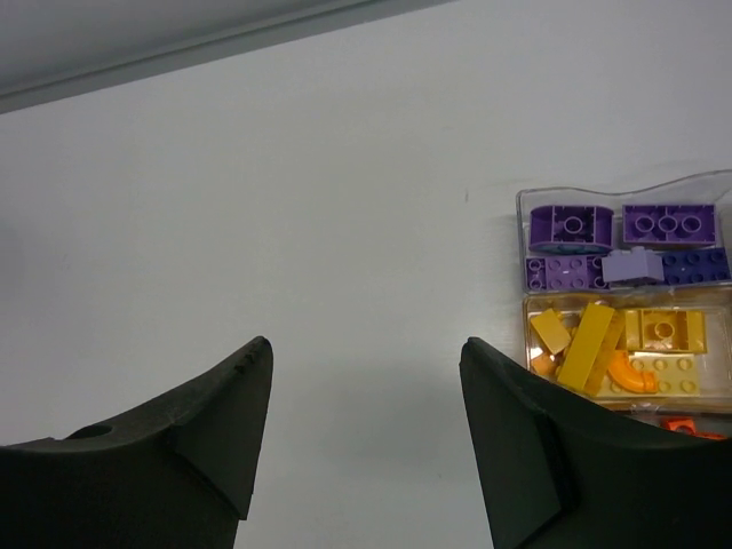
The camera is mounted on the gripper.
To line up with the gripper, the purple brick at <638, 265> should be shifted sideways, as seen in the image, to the left.
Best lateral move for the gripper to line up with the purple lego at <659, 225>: right.
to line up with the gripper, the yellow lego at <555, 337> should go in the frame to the left.
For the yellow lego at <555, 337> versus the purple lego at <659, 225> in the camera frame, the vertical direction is down.
